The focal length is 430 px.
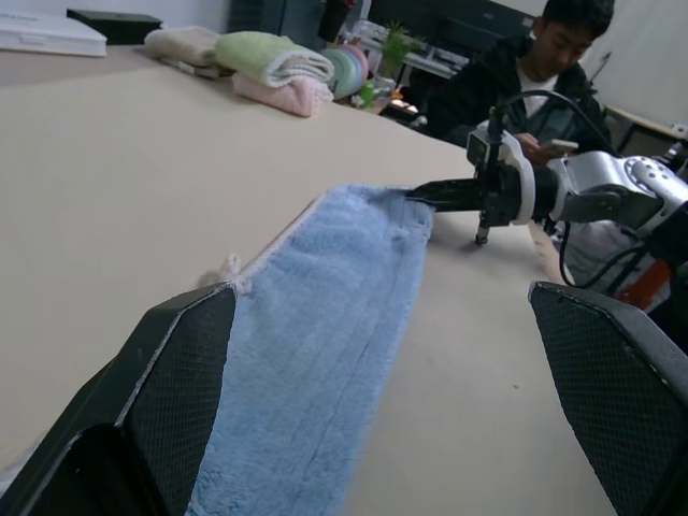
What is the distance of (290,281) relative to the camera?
27.9 cm

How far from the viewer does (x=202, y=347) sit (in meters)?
0.081

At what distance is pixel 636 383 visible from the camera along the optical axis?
0.066 m

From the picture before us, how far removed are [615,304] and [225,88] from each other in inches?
26.70

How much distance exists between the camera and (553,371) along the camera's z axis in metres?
0.093

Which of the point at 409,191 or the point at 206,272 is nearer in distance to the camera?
the point at 206,272

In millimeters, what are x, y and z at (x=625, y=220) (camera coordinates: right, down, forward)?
(271, -37, 402)

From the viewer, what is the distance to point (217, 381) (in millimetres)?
89

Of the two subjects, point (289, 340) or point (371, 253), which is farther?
point (371, 253)

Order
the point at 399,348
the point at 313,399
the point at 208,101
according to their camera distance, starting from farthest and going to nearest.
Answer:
the point at 208,101
the point at 399,348
the point at 313,399

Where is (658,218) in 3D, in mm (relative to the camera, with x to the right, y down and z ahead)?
(294, -38, 390)

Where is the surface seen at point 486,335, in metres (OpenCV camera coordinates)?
(0.105, 0.056, 0.310)

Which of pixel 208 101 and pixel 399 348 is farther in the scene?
pixel 208 101

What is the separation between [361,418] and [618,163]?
354mm

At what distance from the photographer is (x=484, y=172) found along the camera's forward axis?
1.320 feet

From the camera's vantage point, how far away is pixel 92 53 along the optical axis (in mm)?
589

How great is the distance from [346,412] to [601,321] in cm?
14.9

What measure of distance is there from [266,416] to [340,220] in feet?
0.726

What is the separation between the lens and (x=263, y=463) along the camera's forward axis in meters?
0.167

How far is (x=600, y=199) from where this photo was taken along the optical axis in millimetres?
384

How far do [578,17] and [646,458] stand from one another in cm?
124.7

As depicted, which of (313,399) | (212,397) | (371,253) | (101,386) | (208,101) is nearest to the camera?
(101,386)

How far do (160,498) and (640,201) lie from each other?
44.7cm
